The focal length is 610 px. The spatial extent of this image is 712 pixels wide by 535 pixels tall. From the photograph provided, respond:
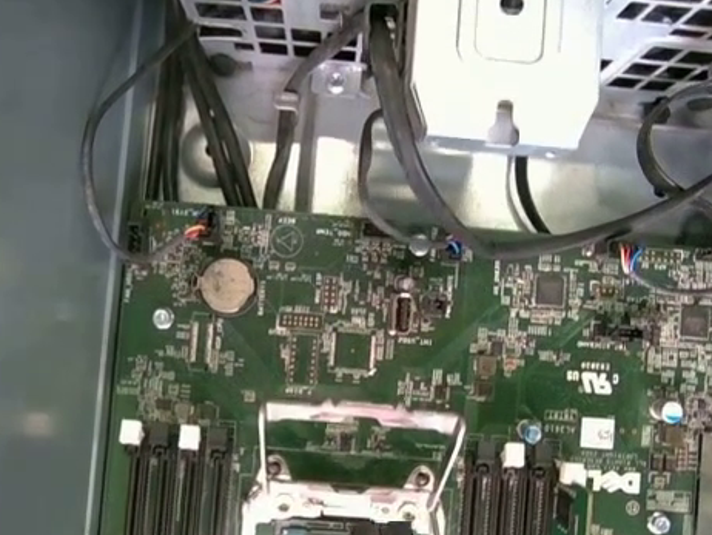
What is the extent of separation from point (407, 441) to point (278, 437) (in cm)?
4.9

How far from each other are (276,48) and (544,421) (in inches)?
6.95

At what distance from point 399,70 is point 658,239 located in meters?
0.142

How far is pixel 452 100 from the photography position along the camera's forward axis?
15.6cm

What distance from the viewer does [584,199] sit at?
0.253m

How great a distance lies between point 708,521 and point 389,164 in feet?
0.600

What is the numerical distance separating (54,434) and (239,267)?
3.26 inches

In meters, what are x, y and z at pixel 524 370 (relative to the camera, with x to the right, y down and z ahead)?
(0.064, 0.040, 0.234)

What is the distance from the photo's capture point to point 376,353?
0.759 ft

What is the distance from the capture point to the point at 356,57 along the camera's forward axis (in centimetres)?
24.1

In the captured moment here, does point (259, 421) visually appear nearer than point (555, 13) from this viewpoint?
No

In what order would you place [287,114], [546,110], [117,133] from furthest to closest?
[287,114] > [117,133] > [546,110]

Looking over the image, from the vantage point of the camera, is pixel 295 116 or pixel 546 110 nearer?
pixel 546 110

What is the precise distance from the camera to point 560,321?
23.6 cm

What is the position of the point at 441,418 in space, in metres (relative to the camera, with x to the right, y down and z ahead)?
(0.032, 0.057, 0.230)

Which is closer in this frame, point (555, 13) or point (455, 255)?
point (555, 13)

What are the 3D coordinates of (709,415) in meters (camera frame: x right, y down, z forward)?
(0.137, 0.057, 0.236)

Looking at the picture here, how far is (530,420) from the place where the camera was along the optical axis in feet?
0.761

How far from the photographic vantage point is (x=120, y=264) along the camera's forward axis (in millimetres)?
228

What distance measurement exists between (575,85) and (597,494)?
0.156 meters

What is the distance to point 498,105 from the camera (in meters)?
0.159

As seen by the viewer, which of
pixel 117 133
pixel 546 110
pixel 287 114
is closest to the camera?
pixel 546 110

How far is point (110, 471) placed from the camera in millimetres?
220
